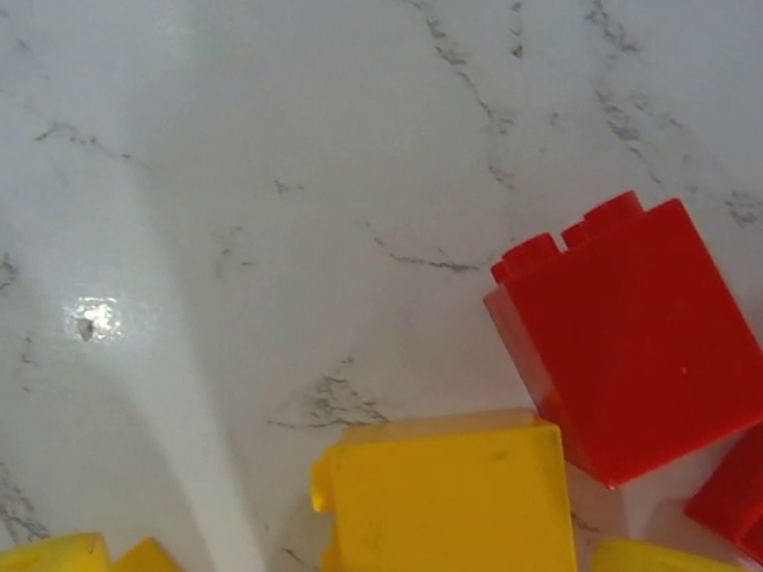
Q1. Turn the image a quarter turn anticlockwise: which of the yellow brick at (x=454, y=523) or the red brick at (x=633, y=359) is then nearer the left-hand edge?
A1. the red brick

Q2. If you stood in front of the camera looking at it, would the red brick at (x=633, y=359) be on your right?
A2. no

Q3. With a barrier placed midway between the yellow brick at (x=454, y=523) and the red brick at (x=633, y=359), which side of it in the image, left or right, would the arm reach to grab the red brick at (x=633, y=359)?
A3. right

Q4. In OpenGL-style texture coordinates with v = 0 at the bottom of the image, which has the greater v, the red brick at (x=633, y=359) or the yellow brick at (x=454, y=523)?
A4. the red brick

